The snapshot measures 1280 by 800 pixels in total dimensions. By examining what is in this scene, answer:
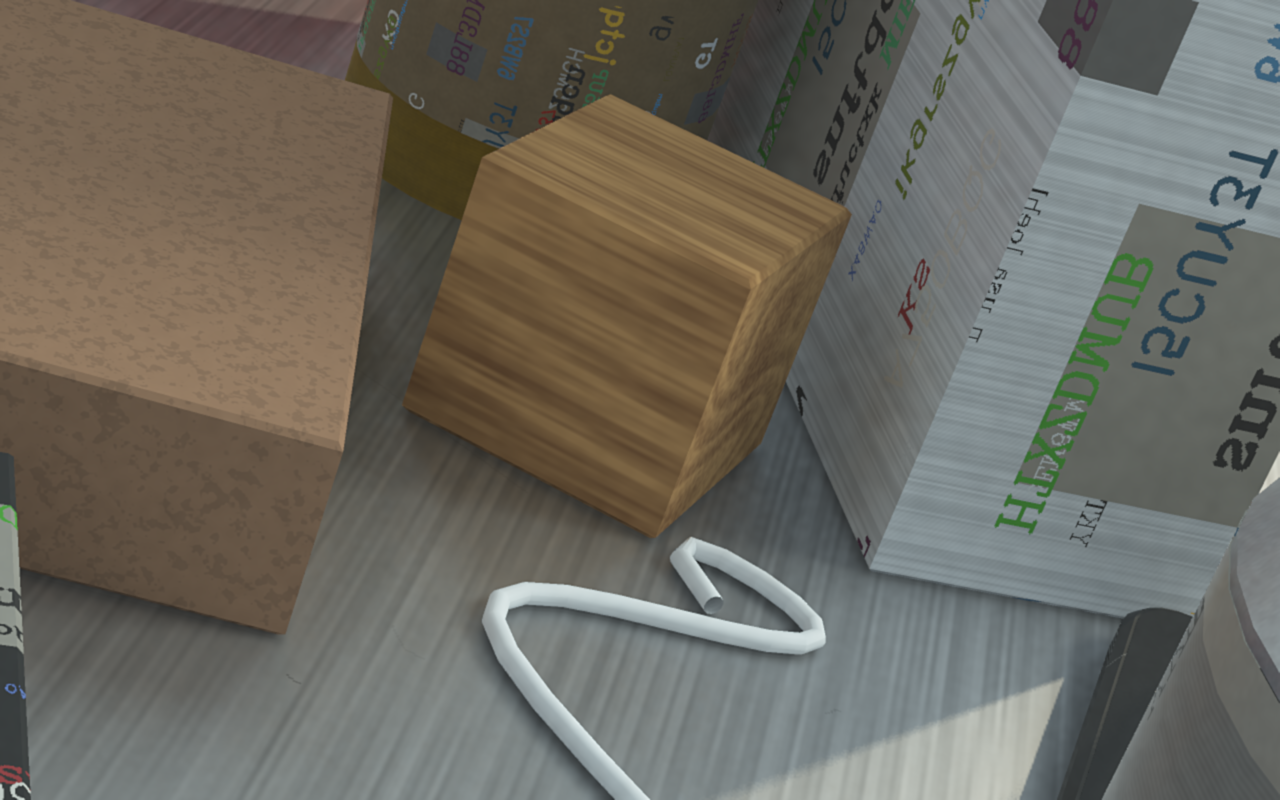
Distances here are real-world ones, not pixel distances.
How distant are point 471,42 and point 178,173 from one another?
0.295ft

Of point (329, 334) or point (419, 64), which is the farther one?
point (419, 64)

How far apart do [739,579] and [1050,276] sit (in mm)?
61

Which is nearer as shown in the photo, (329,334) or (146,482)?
(146,482)

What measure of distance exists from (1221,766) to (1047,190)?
22.6 centimetres

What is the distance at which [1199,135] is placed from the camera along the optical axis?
0.365m

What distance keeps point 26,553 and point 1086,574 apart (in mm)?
163

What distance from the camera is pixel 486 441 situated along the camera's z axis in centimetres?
38.6

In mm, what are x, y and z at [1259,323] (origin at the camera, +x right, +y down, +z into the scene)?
(90, -11, 382)

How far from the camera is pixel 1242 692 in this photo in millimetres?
145

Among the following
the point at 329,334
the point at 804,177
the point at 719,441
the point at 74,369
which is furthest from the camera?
the point at 804,177

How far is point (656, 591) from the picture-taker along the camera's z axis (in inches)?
14.50

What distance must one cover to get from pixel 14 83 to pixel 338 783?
125 millimetres

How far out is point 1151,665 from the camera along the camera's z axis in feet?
1.241

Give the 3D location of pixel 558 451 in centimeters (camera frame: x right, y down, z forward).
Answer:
(-1.2, 0.7, 38.1)

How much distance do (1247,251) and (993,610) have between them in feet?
0.214

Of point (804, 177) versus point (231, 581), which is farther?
point (804, 177)

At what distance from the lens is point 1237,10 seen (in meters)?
0.356

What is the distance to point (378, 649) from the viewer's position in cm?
33.3

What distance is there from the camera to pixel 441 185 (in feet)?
1.494

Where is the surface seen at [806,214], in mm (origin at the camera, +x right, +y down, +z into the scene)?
(25, -27, 390)

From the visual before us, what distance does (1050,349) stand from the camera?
1.242ft

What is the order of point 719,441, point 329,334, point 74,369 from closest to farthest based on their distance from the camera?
point 74,369
point 329,334
point 719,441
